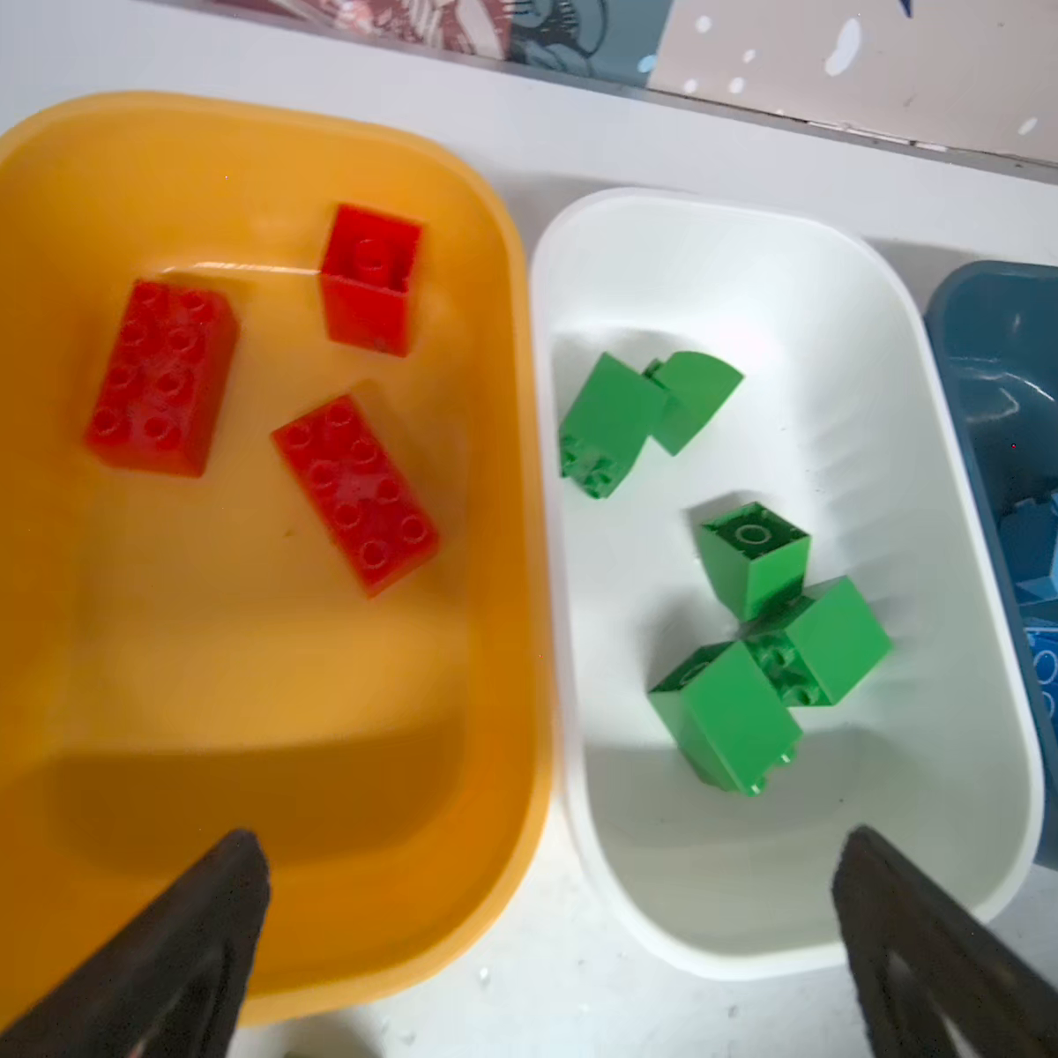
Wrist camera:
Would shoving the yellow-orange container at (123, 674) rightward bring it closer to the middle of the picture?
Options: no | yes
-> yes
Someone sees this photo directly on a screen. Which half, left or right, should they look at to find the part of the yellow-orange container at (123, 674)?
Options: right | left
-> left
